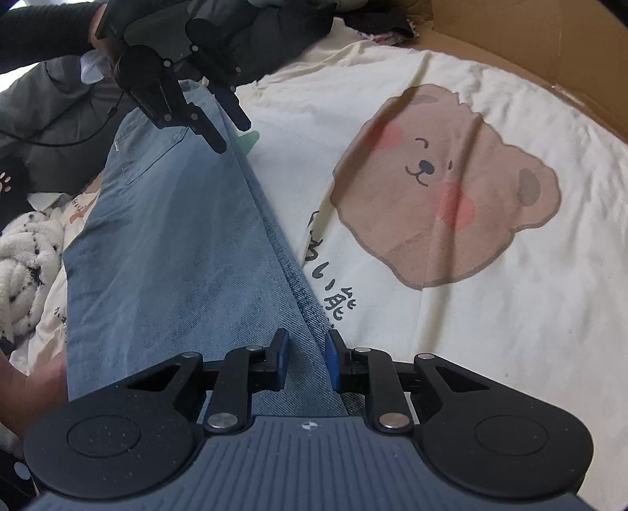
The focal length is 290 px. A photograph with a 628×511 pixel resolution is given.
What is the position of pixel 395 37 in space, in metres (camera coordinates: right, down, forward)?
(0.150, -0.418, 0.394)

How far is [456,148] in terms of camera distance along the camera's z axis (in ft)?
0.72

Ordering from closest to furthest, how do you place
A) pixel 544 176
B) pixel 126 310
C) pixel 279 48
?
pixel 544 176 → pixel 126 310 → pixel 279 48

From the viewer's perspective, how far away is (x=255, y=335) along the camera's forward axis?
18.7cm

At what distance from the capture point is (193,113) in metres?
0.23

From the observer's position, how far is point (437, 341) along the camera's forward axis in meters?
0.16

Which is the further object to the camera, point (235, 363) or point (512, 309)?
point (512, 309)

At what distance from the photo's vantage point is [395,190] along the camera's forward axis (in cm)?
22.1

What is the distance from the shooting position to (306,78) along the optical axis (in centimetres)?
36.9

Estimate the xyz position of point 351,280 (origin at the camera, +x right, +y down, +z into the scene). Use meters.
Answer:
(0.026, 0.007, 0.197)

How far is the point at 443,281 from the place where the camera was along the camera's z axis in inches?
6.85

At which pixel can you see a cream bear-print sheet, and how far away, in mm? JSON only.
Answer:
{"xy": [490, 314], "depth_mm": 154}

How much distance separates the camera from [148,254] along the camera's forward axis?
0.891 ft

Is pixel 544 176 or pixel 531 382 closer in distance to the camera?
pixel 531 382

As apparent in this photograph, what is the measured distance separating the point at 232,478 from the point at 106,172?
0.51 metres

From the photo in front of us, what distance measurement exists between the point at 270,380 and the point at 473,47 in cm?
56.6

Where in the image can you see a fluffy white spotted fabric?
(23,271)

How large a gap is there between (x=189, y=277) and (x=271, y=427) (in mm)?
206

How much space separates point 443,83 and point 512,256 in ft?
0.76

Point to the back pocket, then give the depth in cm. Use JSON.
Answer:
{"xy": [150, 151], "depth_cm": 35.6}
